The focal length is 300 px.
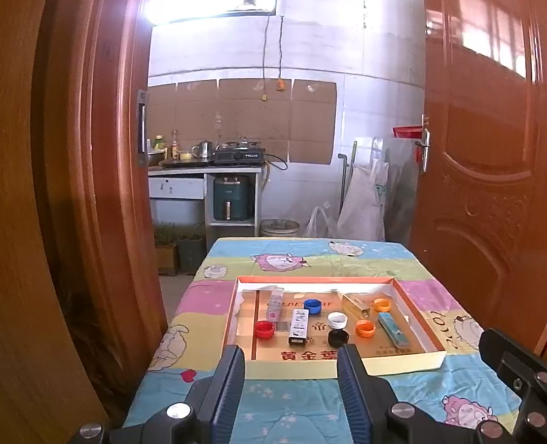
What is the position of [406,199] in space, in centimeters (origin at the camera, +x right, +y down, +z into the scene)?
(80.8, -15.8, 173.5)

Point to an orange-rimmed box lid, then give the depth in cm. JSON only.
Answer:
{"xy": [415, 312], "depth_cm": 43.8}

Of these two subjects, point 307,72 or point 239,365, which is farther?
point 307,72

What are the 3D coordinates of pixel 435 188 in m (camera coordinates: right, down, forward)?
(0.622, -0.152, 1.061)

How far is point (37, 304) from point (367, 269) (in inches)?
24.93

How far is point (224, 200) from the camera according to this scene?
1982 millimetres

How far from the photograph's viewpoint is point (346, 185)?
88.98 inches

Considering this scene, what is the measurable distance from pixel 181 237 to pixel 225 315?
1727 millimetres

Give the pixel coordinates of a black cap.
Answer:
(338, 337)

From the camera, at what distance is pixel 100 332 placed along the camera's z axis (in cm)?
29.2

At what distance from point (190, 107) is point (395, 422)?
2.451 metres

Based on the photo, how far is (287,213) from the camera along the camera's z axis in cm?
232.9

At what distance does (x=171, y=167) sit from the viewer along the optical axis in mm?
1814

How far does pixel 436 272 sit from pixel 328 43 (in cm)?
192.7

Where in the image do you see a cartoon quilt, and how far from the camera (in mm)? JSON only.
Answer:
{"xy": [296, 433], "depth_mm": 256}

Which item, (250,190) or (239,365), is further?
(250,190)

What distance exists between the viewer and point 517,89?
0.566 meters

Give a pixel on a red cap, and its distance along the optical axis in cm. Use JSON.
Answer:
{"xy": [265, 328], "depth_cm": 42.9}

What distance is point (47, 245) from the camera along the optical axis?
10.35 inches

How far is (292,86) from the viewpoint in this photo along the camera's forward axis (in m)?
2.160

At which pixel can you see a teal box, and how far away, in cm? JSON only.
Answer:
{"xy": [391, 328], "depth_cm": 41.7}

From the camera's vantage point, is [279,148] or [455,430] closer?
[455,430]

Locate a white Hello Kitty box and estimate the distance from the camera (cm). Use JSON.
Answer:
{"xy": [299, 324], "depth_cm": 42.5}
